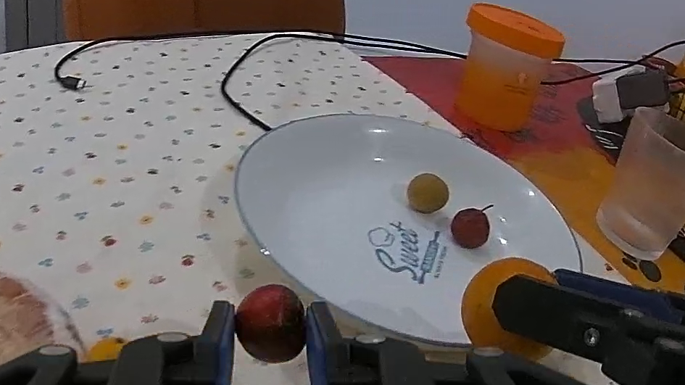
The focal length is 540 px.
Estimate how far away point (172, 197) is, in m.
0.328
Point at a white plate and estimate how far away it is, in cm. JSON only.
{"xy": [321, 185], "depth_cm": 34.4}
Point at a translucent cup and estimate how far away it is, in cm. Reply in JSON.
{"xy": [667, 165], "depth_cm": 31.2}
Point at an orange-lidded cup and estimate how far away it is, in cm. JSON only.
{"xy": [515, 48], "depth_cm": 45.0}
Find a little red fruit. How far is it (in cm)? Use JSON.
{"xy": [269, 319], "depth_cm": 13.8}
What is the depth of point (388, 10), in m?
1.276
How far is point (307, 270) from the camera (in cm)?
28.5
